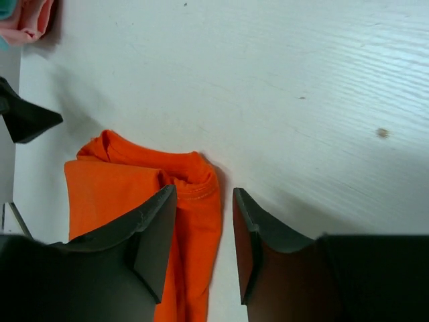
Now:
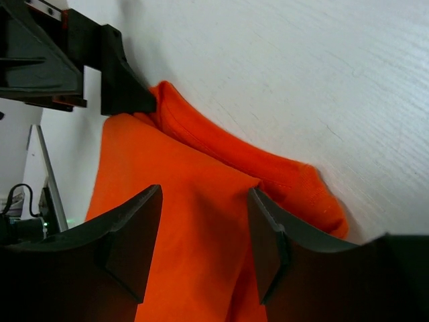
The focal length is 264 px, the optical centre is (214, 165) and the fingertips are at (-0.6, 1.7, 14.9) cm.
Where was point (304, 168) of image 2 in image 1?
[192, 154]
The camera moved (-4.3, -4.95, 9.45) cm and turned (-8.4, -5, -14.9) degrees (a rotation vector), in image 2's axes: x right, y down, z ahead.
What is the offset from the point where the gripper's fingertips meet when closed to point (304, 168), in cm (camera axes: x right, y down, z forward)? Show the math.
In image 1: (192, 154)
Lens distortion: small
Without the rotation = (192, 154) rotated by (8.4, 5, 14.9) degrees = (223, 113)
Parallax in x = 223 - 304 = -81 px
Pixels from centre = 223 - 214 = 9 px
Depth = (focal length * move right - pixels from centre * move ahead) / parallax = (264 * (-4.3) - 9 * 9.45) / (-81) = (-1135.2 - 85.05) / (-81) = -1220.25 / (-81) = 15.1 cm
Right of the camera = (x - centre x) * depth / focal length = (304 - 214) * 15.1 / 264 = 5.1 cm
Down from the camera = (y - centre y) * depth / focal length = (168 - 165) * 15.1 / 264 = 0.2 cm
From the fingertips = (right, down, depth) - fingertips = (5.1, 0.2, 15.1) - (-0.6, 1.7, 14.9) = (5.7, -1.5, 0.2) cm
Between the fingers? no
